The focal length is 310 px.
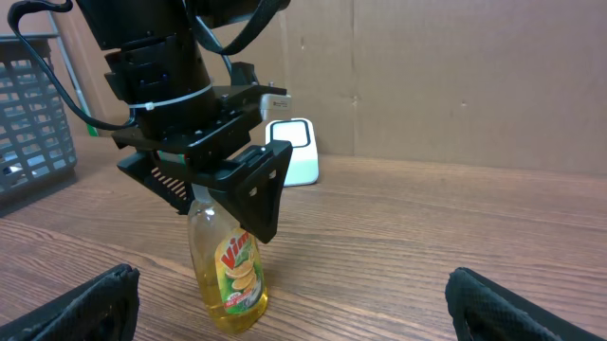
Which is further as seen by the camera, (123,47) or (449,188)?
(449,188)

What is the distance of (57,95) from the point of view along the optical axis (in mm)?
562

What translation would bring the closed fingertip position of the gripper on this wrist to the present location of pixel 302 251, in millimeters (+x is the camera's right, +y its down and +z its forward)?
(2, 69, 293)

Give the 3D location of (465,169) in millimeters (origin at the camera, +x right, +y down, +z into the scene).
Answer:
(299, 0, 556)

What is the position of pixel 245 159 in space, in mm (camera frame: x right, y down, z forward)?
(-36, -6, 197)

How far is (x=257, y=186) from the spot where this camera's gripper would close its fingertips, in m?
0.11

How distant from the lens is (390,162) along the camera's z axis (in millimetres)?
607

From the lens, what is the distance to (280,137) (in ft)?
1.83

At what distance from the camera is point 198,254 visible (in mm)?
255

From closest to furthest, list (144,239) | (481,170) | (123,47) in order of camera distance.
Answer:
1. (123,47)
2. (144,239)
3. (481,170)

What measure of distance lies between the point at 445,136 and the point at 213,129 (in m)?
0.49

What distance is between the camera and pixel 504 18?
0.46m

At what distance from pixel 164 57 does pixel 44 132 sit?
53.5 cm

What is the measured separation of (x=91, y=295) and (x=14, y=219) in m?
0.62

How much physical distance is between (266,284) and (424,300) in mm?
166

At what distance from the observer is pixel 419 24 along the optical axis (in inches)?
19.92

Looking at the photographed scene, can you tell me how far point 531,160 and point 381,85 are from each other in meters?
0.29

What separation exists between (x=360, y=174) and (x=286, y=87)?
0.24m

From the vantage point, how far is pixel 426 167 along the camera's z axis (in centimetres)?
57.3

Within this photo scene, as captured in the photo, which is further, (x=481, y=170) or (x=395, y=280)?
(x=481, y=170)

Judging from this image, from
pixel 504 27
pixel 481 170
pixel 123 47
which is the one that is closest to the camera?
pixel 123 47

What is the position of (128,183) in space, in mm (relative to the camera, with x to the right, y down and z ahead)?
(-344, 28, 611)

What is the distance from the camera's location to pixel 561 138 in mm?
495

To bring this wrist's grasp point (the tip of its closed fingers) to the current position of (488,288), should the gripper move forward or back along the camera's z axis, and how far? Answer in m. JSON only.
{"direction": "back", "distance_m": 0.018}

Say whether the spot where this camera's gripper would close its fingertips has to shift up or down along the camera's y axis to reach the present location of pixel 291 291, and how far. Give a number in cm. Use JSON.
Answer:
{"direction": "down", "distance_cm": 9.6}

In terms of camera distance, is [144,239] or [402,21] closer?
[144,239]

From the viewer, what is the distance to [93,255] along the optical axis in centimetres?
40.9
